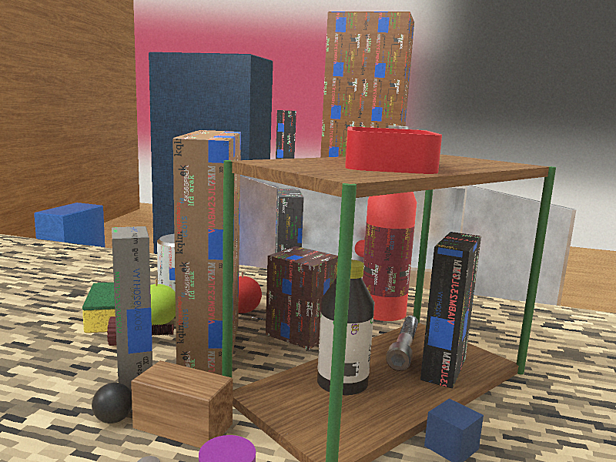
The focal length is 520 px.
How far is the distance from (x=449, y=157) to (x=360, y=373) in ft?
0.99

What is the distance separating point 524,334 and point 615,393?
4.86 inches

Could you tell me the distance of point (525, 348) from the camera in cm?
65.7

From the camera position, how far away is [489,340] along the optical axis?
0.76m

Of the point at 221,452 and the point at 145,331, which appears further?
the point at 145,331

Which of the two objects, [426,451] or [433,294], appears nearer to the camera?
[426,451]

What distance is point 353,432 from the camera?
512mm

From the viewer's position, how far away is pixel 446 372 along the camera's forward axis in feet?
1.97

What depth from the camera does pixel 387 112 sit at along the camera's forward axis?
7.281ft

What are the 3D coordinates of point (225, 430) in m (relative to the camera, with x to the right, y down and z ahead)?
(-0.083, 0.201, 0.520)

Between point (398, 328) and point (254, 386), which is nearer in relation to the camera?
point (254, 386)

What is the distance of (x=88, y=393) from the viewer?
57.7 centimetres

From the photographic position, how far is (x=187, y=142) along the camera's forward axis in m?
0.53

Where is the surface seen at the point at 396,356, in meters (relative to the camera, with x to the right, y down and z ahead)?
(0.110, 0.157, 0.643)

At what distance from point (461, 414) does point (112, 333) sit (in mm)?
442

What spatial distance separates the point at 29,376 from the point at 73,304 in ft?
0.75

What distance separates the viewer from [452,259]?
0.57 m
